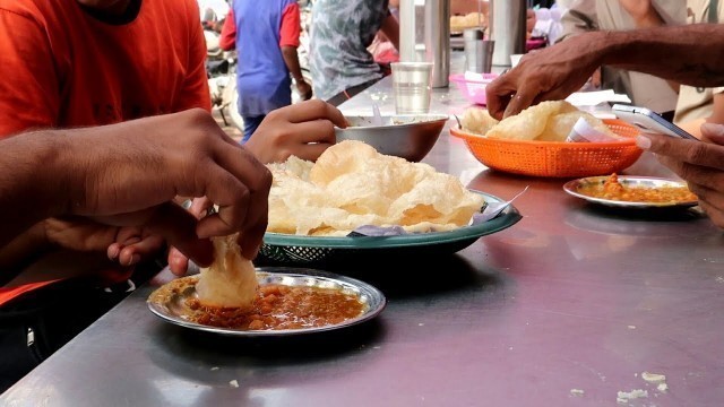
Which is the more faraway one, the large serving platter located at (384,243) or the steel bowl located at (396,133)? steel bowl
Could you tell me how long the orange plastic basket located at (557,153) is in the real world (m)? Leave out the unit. 0.24
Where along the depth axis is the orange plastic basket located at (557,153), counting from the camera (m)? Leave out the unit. 1.47
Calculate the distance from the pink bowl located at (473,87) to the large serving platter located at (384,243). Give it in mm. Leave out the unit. 1203
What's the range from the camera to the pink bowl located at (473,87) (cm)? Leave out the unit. 224
